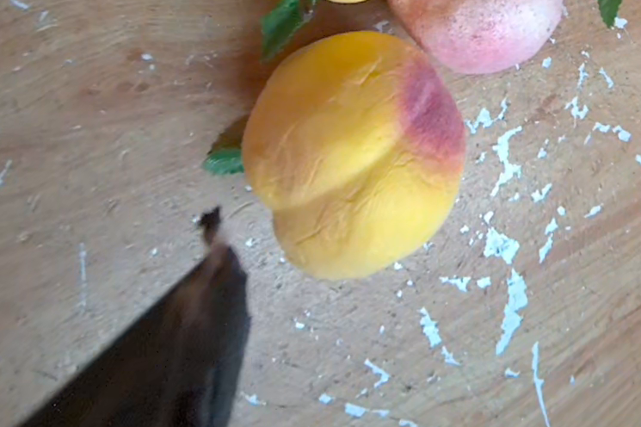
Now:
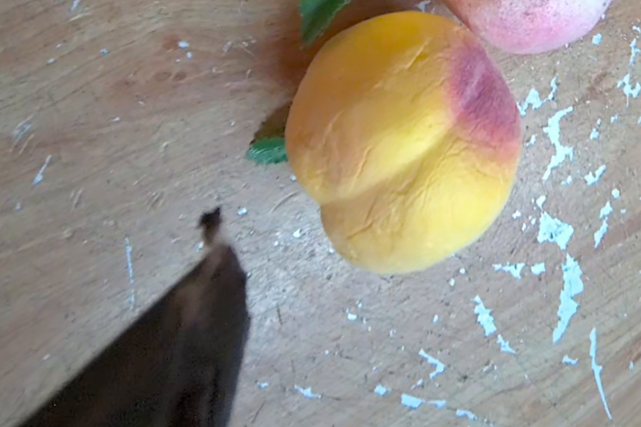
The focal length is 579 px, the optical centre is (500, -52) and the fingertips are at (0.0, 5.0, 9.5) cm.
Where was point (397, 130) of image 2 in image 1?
[348, 142]
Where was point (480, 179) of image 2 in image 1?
[425, 189]
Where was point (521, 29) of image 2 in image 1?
[469, 51]
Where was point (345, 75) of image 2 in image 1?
[301, 89]
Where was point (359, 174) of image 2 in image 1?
[310, 182]
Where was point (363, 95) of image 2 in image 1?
[317, 108]
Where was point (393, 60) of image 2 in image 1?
[347, 76]
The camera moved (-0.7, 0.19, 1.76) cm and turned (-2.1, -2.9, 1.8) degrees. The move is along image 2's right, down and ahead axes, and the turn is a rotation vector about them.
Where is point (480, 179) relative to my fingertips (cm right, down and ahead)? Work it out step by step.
In image 1: (425, 189)
Lens distortion: small, but non-square pixels can throw off triangulation
Depth ≈ 18.1 cm
Right of the camera ≈ -0.6 cm
Down from the camera ≈ 6.8 cm
From the fingertips = (right, down, depth) − fingertips = (-0.6, 6.8, 18.1) − (0.0, 5.0, 9.5) = (-0.6, 1.8, 8.6) cm
Between the fingers? no
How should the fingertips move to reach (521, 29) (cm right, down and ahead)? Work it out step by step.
In image 1: (469, 51)
Lens distortion: small
With the camera's turn undone = (469, 51) rotated by (2.1, 2.9, -1.8) degrees = (501, 30)
Parallax in x = 501 − 521 = -20 px
Pixels from centre = 501 − 500 = 1 px
Depth = (focal length × move right − pixels from centre × move ahead) ÷ parallax = (579 × (-0.7) − 1 × 1.76) ÷ (-20) = (-405.3 − 1.76) ÷ (-20) = -407.06 ÷ (-20) = 20.4 cm
Right of the camera ≈ 0.7 cm
Down from the camera ≈ 2.7 cm
From the fingertips = (right, down, depth) − fingertips = (0.7, 2.7, 20.4) − (0.0, 5.0, 9.5) = (0.7, -2.3, 10.9) cm
Between the fingers? no
